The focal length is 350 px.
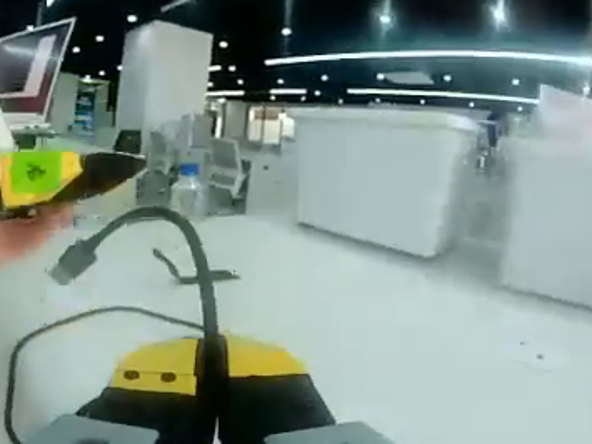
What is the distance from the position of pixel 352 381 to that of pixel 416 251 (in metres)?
0.43

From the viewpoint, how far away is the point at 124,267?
1.464 ft

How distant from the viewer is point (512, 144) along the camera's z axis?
47.3 centimetres

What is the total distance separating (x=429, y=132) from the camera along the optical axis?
1.965ft

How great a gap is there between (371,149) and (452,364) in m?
0.47

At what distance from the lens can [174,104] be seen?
4.54m

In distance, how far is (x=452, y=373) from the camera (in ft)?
1.00

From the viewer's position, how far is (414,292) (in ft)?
1.68

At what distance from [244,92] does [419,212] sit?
5.25 metres

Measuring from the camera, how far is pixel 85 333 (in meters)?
0.28

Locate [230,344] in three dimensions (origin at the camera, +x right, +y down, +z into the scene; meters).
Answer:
(-0.019, 0.039, 0.105)

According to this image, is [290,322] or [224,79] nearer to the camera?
[290,322]

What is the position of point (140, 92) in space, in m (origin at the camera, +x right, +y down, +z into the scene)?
(-2.094, -1.754, 4.254)

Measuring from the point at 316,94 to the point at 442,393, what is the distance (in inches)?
223.58

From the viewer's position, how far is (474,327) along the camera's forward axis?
0.40 meters

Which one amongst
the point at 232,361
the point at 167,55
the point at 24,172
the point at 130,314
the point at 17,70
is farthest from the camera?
the point at 167,55

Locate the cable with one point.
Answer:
(205, 281)

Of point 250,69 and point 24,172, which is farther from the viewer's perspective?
point 250,69
